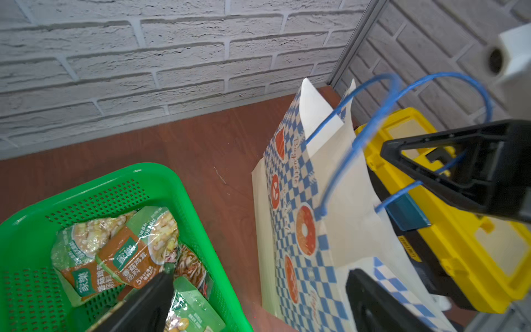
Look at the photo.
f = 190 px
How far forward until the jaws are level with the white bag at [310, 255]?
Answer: 7 centimetres.
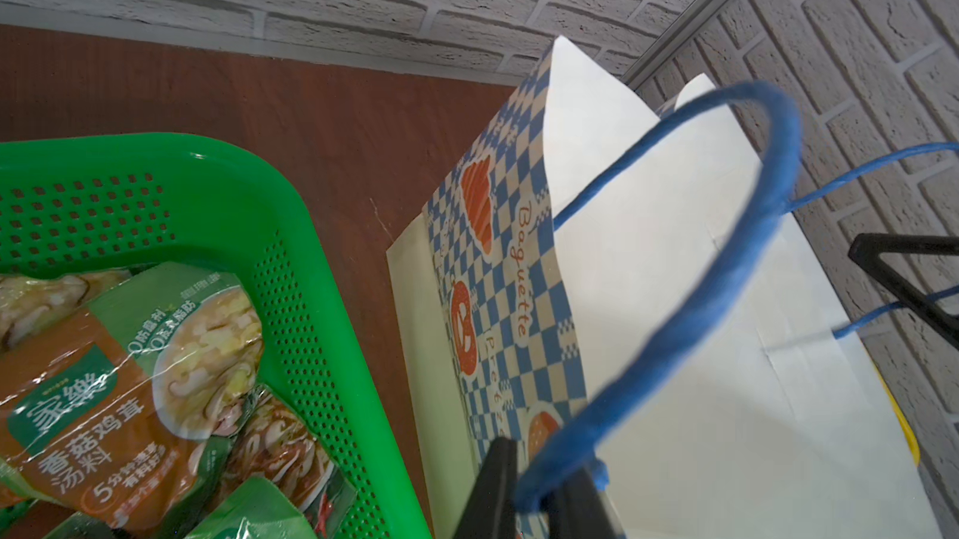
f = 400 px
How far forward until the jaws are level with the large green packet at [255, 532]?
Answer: 6 centimetres.
